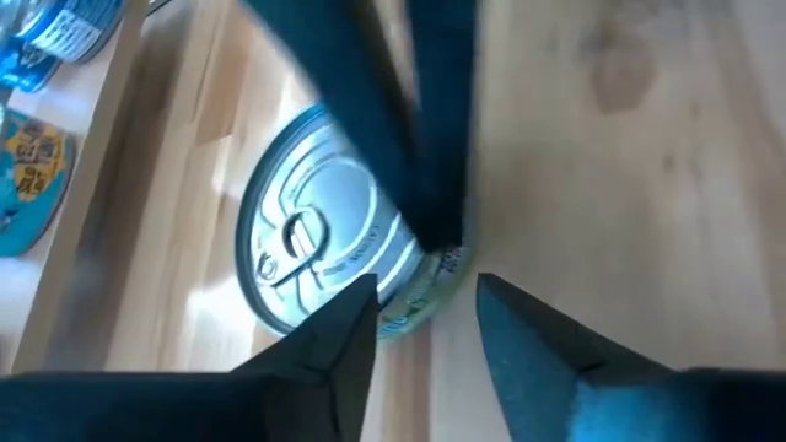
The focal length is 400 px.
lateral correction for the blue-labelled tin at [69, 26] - Left
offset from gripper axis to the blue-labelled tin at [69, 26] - Left 216mm / up 88mm
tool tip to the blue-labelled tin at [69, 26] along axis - 178mm
